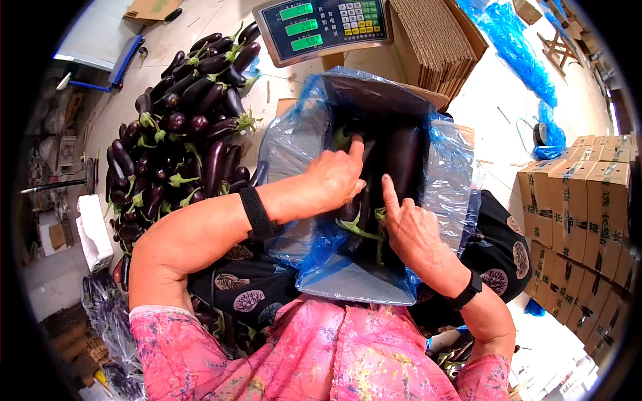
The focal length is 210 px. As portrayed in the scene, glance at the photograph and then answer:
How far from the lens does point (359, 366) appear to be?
186 mm

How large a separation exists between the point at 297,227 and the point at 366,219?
0.134 meters

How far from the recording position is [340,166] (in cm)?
27.2

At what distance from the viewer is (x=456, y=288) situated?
233 mm

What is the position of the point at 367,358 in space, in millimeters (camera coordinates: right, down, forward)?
(46, 183, 197)

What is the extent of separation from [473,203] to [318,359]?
1.111 feet

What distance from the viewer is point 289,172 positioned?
33.6 cm

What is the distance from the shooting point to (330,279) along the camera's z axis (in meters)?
0.306

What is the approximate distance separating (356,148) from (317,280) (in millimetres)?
209

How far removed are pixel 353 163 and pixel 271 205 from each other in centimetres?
13.2

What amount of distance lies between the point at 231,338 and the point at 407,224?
86.0 centimetres

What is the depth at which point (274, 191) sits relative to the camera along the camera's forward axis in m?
0.225

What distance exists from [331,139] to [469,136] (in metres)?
0.249

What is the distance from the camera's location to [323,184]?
247 mm

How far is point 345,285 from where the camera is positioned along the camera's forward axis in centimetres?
29.2

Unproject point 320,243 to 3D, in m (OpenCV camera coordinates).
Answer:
(-0.018, 0.067, 0.382)

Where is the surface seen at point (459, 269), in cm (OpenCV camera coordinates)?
(18.5, 8.9, 24.2)

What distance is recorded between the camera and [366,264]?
0.390 m
